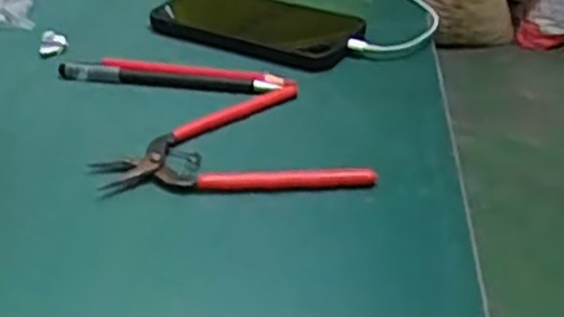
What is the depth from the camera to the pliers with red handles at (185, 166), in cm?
47.7
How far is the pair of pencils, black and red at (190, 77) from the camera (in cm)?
54.2
